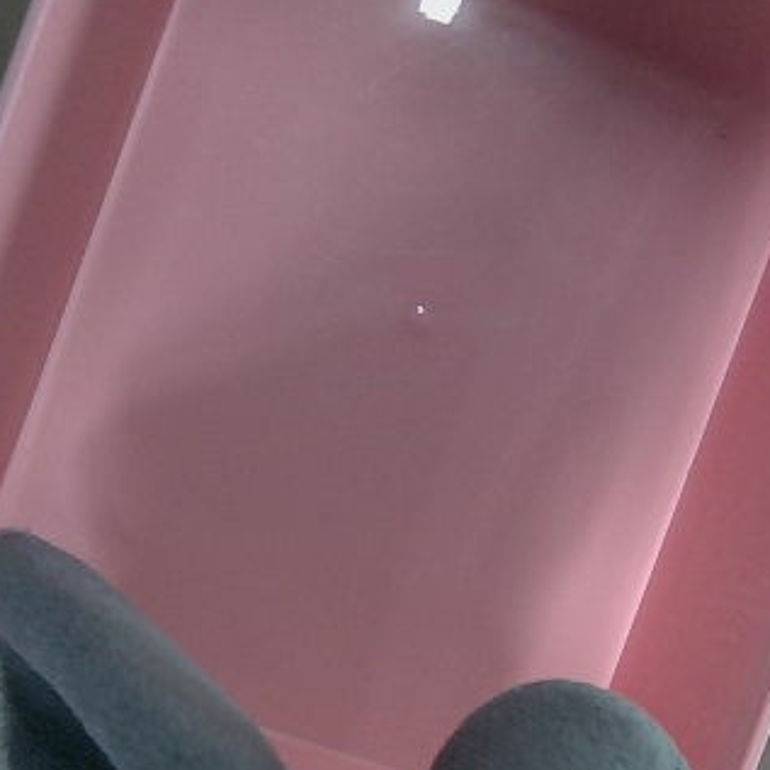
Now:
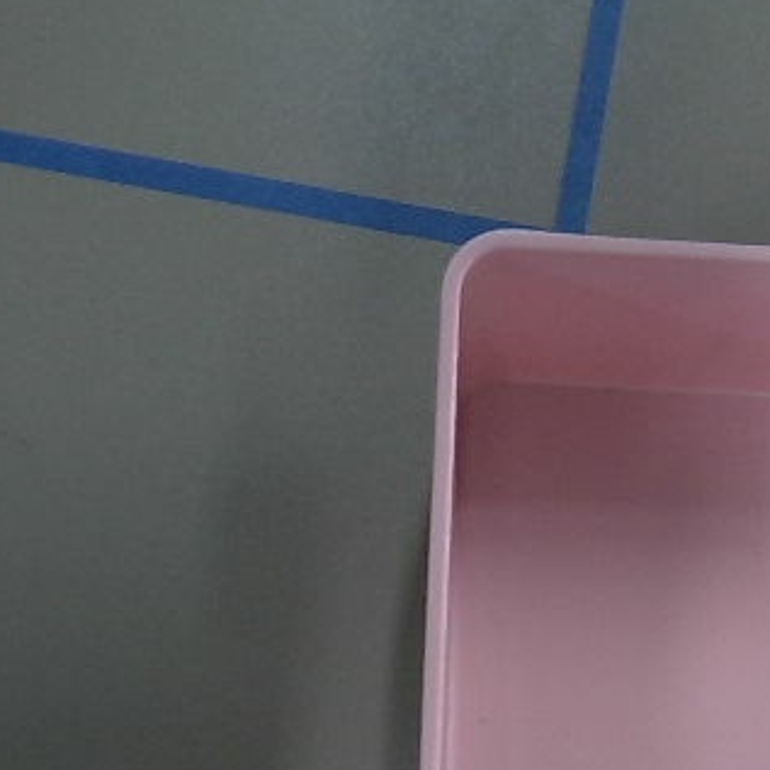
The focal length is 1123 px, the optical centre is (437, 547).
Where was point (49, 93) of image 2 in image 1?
out of view
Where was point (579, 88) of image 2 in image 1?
out of view
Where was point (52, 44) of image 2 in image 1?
out of view
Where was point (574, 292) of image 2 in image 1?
out of view
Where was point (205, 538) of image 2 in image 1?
out of view
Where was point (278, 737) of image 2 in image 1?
out of view
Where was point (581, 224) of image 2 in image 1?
out of view
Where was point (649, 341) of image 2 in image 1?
out of view
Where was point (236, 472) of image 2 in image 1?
out of view
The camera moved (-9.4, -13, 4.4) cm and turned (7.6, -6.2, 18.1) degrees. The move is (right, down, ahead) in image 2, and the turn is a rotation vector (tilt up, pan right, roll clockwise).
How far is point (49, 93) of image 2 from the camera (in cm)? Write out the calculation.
In image 1: out of view, so can't triangulate
Depth by eye ≈ 35.6 cm
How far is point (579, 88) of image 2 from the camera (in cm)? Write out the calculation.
In image 1: out of view, so can't triangulate
Depth by eye ≈ 36.3 cm
